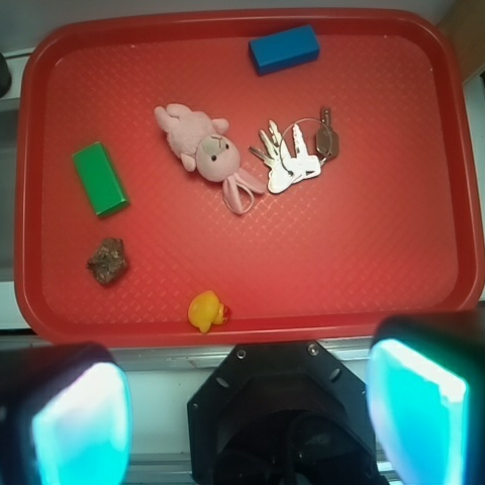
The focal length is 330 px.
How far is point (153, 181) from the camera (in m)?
0.295
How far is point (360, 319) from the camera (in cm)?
27.9
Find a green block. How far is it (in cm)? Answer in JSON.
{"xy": [93, 164], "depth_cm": 28.7}
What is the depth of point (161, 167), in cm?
29.6
